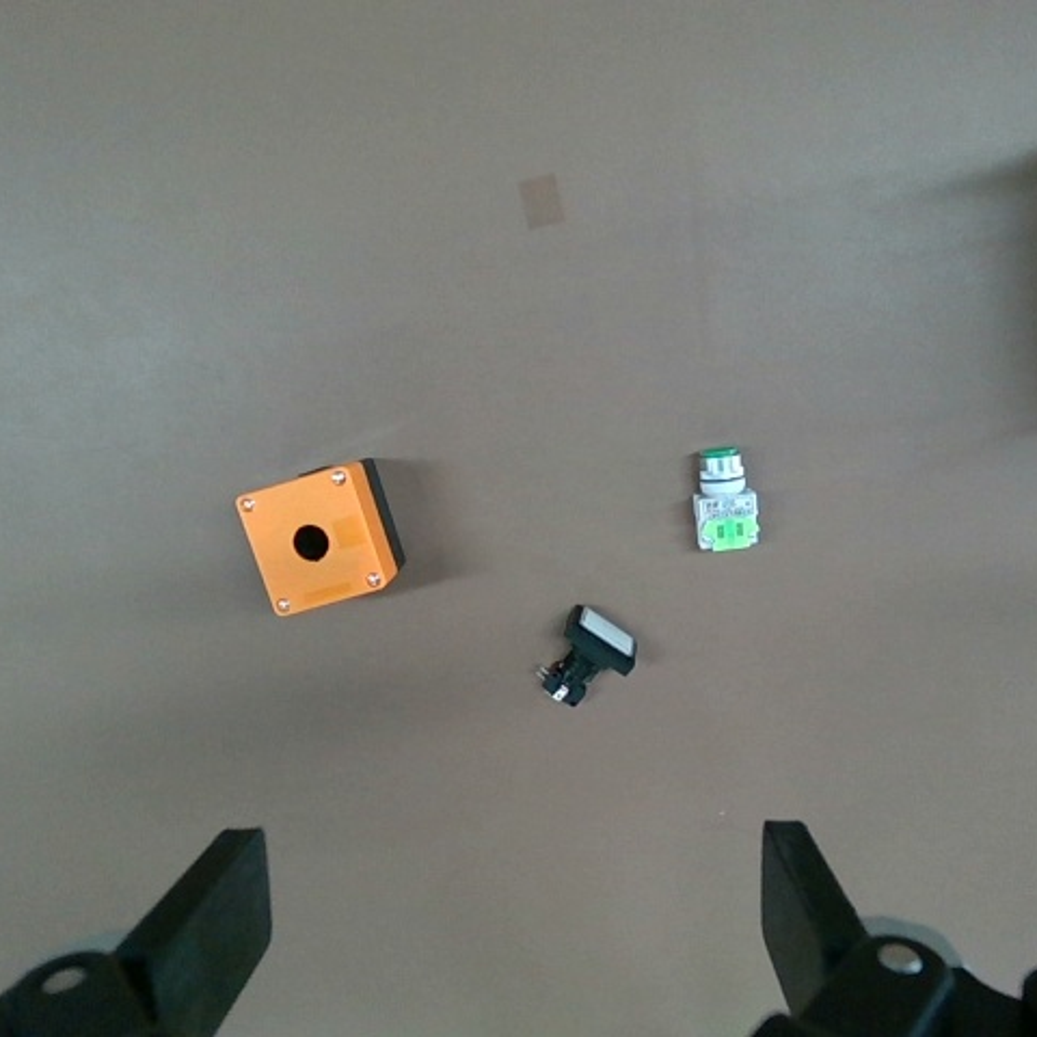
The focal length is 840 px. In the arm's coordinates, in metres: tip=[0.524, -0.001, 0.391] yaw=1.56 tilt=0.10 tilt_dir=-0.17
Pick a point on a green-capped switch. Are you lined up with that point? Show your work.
Green-capped switch: pixel (722, 500)
Where the gripper would land: (566, 509)
Gap right in the image ≈ 0.099 m
Gap up in the image ≈ 0.008 m
Image right, in the arm's axes = (cos(yaw), sin(yaw)) = (cos(1.56), sin(1.56)) = (0.011, 1.000)
Image up, in the arm's axes = (-sin(yaw), cos(yaw)) = (-1.000, 0.011)
Move = gap right × image right + gap up × image up = 0.099 × (0.011, 1.000) + 0.008 × (-1.000, 0.011) = (-0.007, 0.099) m
Target = tip + move = (0.524, -0.001) + (-0.007, 0.099) = (0.517, 0.098) m
Length of the move = √((-0.007)² + 0.099²) = 0.099 m
Lined up (within 0.02 m)? 0.099 ≥ 0.02, so no
